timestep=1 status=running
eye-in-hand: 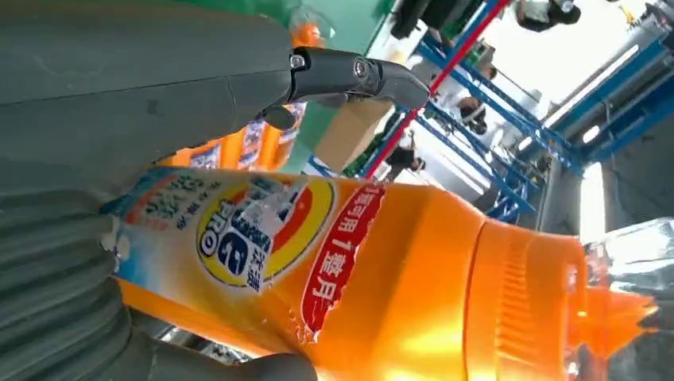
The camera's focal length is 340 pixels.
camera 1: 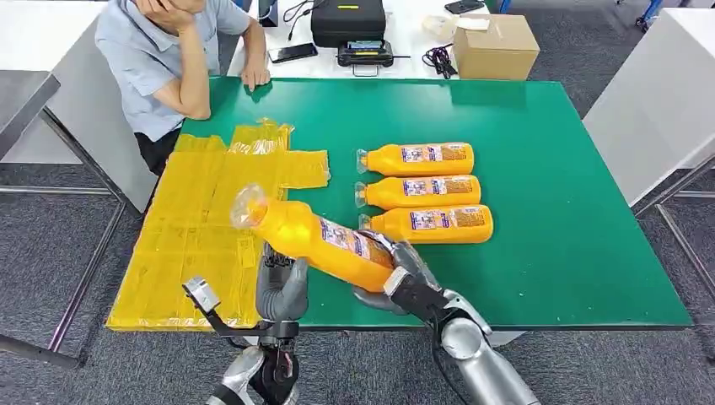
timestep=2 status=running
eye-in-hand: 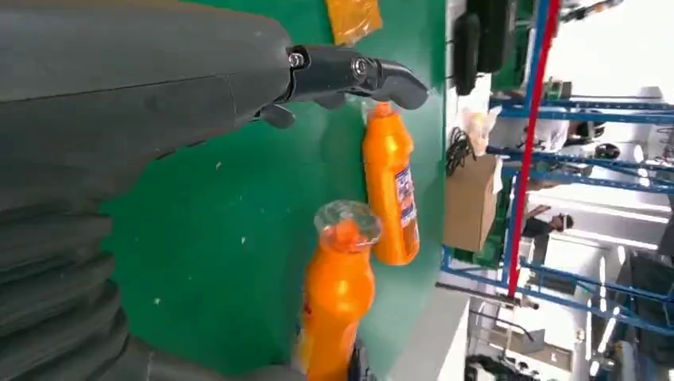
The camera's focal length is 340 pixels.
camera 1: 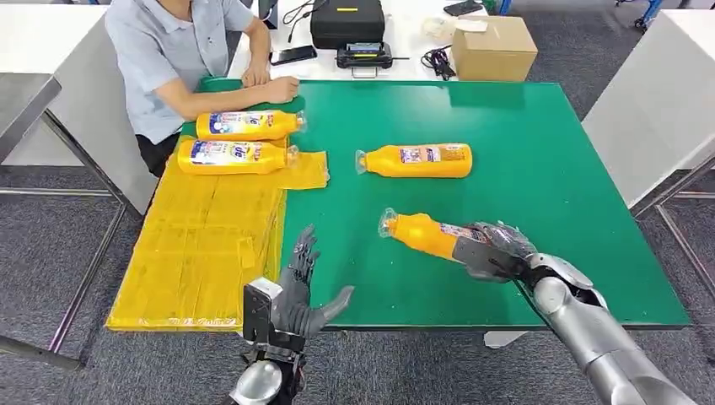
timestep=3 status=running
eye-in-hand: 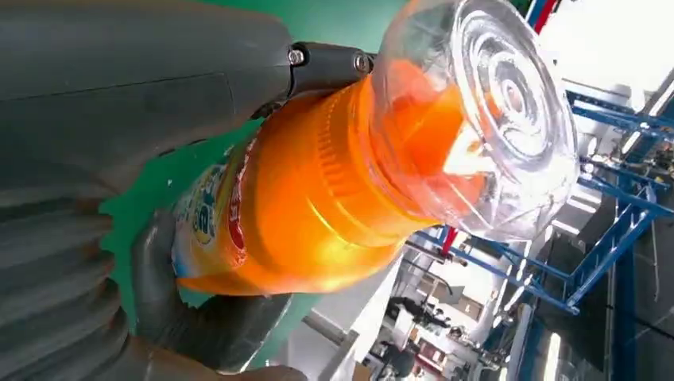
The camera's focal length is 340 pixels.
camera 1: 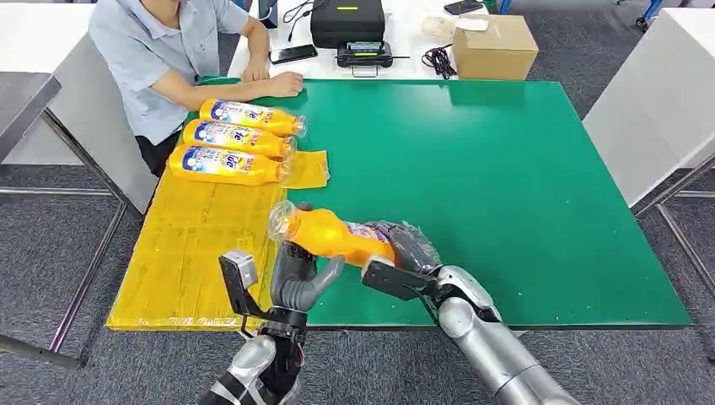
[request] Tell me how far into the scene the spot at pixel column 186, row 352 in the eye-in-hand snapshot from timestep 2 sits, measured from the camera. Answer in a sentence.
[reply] It's roughly 12.0 in from the lens.
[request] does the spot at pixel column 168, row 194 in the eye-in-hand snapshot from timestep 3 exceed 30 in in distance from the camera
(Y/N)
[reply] N.
